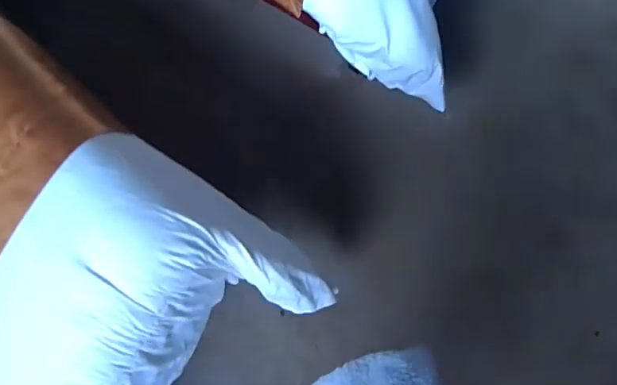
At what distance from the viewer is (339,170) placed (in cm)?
113.6

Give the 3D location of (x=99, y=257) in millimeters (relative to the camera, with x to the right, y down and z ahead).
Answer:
(-255, 80, 551)

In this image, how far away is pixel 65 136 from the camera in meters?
0.601

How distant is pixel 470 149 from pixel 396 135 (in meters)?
0.196

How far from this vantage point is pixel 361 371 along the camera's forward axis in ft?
1.721

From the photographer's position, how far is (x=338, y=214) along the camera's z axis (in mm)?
1113

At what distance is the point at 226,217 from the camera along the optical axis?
2.272 ft

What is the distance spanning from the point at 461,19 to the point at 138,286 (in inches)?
43.55

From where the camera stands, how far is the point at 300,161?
45.35 inches

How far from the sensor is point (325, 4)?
87.0 cm

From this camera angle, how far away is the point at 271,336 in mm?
1036

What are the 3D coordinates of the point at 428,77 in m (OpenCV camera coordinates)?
(0.240, -0.235, 0.955)

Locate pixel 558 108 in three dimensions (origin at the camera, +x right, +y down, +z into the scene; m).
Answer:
(0.707, -0.238, 1.254)

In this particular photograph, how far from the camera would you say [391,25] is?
0.857 m
